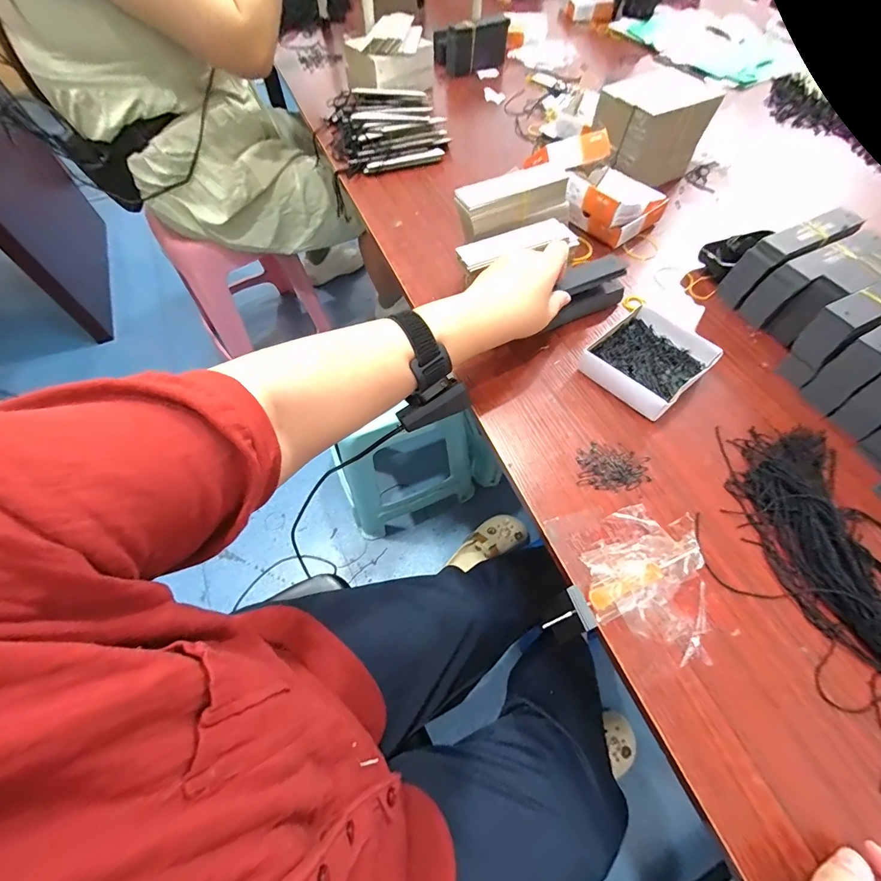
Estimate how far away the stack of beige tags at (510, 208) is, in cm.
44.2
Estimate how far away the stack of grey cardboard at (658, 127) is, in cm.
58.0
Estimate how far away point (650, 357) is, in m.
0.411
